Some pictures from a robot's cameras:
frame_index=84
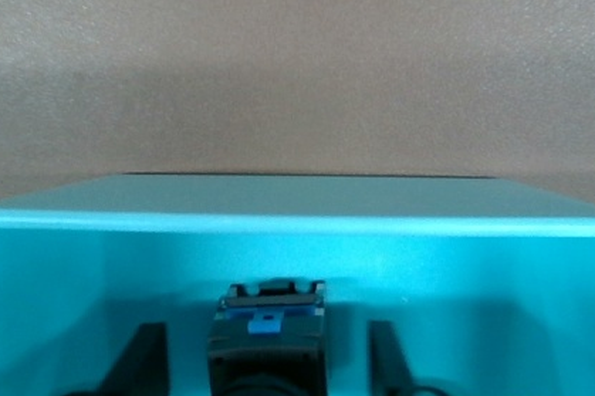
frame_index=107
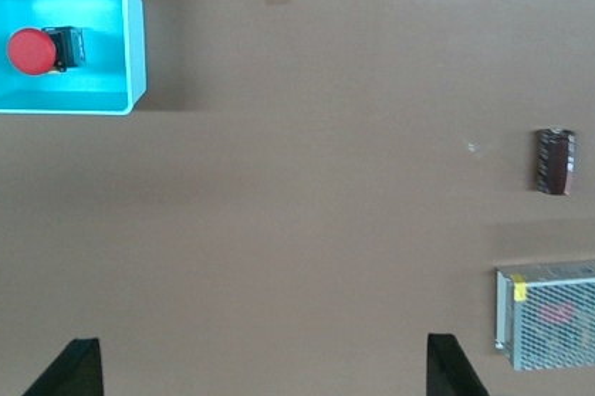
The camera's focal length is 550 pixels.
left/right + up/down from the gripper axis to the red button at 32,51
8.3 in to the left, then 4.3 in up
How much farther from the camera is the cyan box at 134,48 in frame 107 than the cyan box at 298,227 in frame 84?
14.9 in
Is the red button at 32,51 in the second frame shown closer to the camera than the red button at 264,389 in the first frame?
no
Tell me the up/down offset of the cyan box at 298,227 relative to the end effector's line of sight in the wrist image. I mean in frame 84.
2.1 in up
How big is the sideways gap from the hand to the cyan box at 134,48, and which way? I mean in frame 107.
5.3 in to the left
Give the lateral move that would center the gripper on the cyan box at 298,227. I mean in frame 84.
0.4 in to the right
